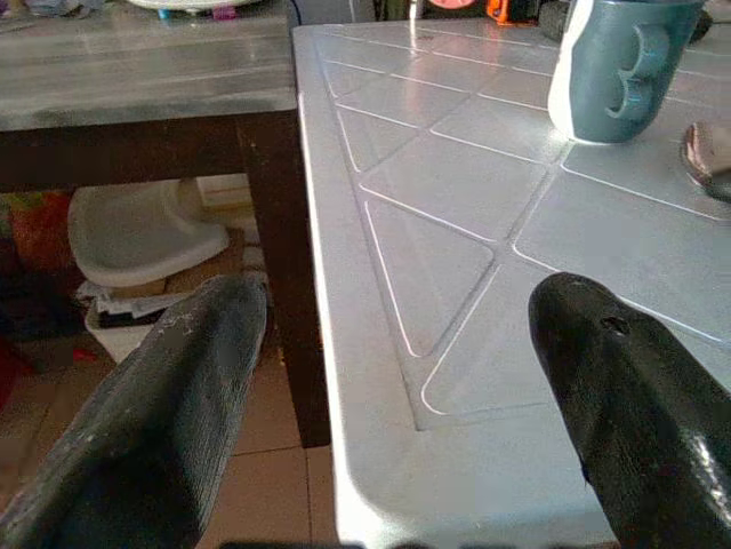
Now find how far the point at (345, 391) is from the point at (536, 157). I need it in inches. -> 9 in
Could you work out the distance between the point at (308, 474) and the point at (53, 132)? I need it in inches. -> 27 in
What's the difference between how far the point at (308, 474) is and how far the point at (536, 157) is from the camera? I need it in inches. -> 21 in
Taking 20 in as the threshold, is the point at (17, 380) beyond it from the camera? -> yes
Between the point at (345, 391) and the point at (697, 296), which is further from where the shot was taken? -> the point at (697, 296)
I'd like to know which is nearer the camera: the point at (707, 399) or the point at (53, 132). -> the point at (707, 399)
Distance between the point at (17, 380) and the point at (697, 296) please
I need it in inches. -> 50 in
